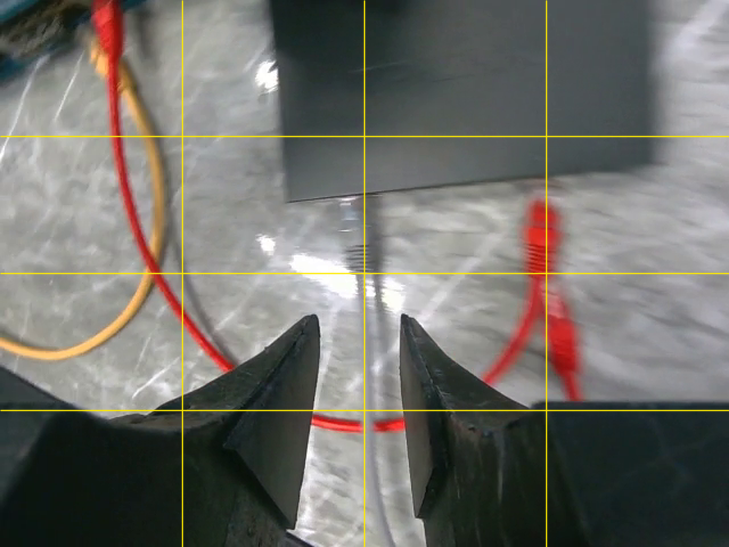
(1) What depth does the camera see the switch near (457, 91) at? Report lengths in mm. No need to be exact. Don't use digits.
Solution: two hundred seven millimetres
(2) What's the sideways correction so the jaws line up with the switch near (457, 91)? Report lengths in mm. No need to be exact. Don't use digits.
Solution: right: forty-three millimetres
